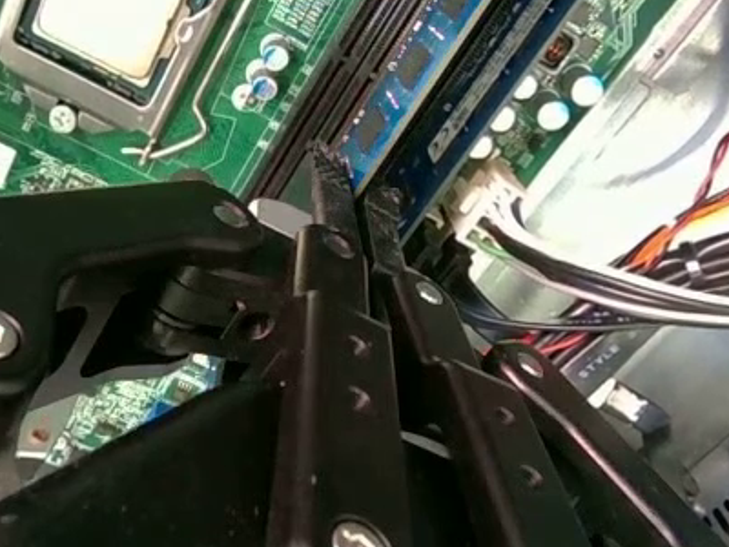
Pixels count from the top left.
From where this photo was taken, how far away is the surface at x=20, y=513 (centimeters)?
5.8cm

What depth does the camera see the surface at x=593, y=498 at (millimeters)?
108mm

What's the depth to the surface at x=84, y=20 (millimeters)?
161mm

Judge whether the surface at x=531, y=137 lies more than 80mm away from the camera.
yes

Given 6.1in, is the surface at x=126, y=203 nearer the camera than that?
yes

